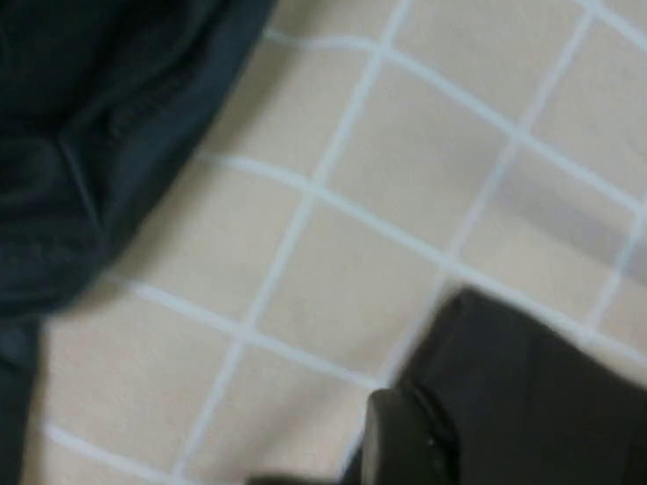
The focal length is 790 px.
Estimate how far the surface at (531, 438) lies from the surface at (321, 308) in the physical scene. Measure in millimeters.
Roughly 67 mm.
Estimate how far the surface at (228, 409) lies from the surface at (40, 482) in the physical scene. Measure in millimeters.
Roughly 47 mm.
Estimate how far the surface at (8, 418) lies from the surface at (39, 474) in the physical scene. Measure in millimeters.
Roughly 17 mm.
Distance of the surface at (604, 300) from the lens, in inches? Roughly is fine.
About 9 in.
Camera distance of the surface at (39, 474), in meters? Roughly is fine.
It's roughly 0.18 m from the lens.
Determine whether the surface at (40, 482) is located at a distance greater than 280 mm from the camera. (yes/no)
No.
